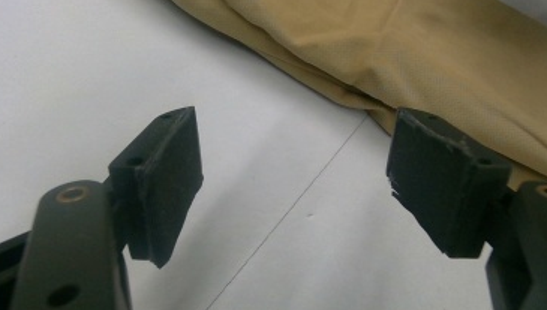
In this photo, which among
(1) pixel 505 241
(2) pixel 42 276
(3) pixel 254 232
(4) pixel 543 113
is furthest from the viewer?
(4) pixel 543 113

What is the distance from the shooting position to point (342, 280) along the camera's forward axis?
134mm

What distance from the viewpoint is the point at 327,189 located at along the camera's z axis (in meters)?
0.15

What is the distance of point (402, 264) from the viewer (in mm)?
142

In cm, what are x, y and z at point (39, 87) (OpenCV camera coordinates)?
(-10.9, -3.2, 15.1)

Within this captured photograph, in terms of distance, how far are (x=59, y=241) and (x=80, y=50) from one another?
139 millimetres

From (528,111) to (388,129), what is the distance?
88 millimetres

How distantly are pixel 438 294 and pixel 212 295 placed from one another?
96 millimetres

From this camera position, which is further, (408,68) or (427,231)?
(408,68)

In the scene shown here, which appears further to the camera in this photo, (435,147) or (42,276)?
(435,147)

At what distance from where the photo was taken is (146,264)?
0.12 m

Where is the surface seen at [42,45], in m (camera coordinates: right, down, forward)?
(-0.116, -0.055, 0.163)

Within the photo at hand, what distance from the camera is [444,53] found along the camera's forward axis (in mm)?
196

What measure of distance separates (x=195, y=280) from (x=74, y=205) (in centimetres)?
6.8

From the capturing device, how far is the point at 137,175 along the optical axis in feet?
0.24

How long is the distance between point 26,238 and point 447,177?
10.0cm

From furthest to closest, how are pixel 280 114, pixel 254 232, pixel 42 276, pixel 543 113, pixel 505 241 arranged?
pixel 543 113 > pixel 280 114 > pixel 254 232 > pixel 505 241 > pixel 42 276

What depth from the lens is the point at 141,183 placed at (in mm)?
73

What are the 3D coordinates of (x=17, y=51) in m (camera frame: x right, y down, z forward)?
(-0.125, -0.050, 0.158)

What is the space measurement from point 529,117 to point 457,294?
0.373 ft

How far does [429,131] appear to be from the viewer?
3.60 inches

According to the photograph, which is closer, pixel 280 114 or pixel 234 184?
pixel 234 184

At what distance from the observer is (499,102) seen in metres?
0.18
